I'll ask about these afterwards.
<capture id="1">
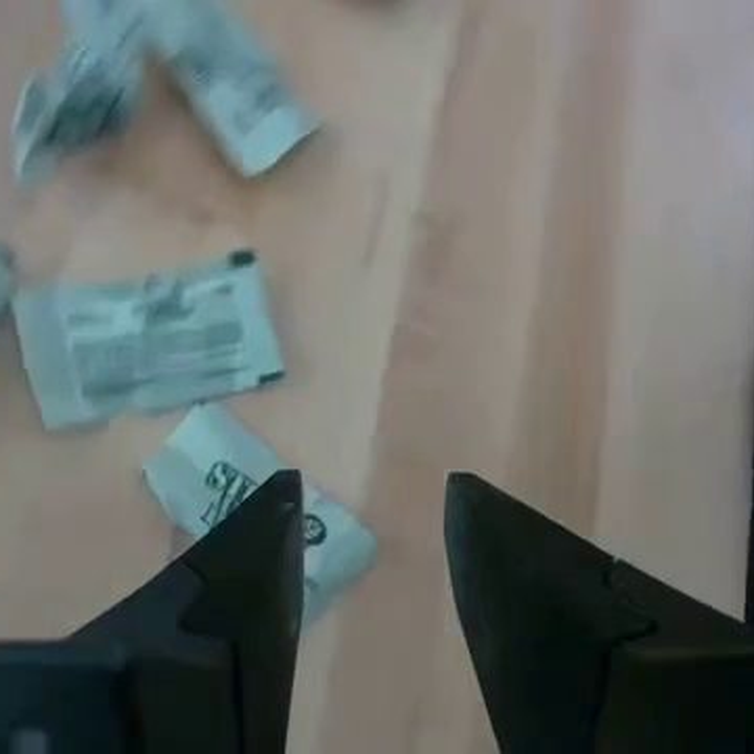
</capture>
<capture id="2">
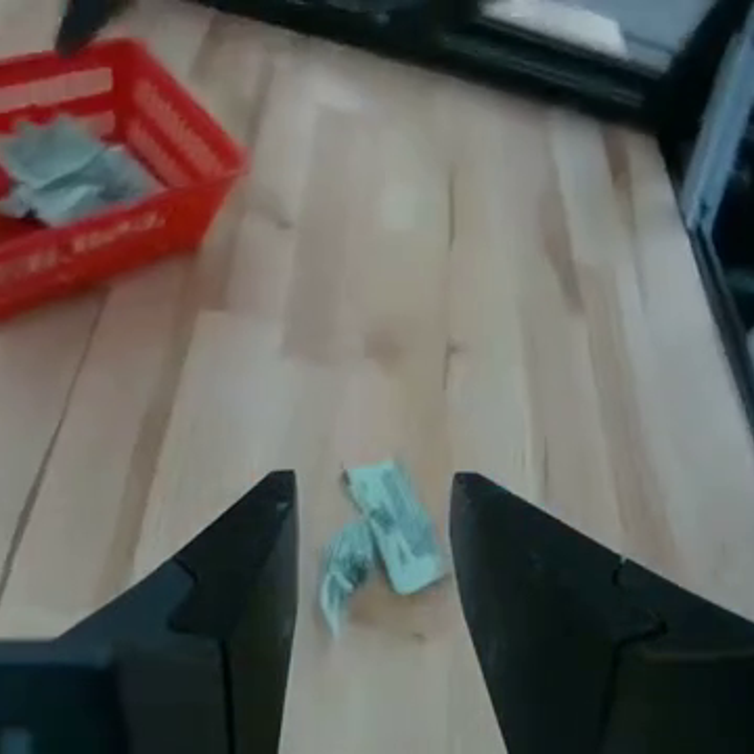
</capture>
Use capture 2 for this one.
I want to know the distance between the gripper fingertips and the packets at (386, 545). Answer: 18.8 cm
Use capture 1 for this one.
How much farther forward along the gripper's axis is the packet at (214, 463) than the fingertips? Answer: 5.3 cm
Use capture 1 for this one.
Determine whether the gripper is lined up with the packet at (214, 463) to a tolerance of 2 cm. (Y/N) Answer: N
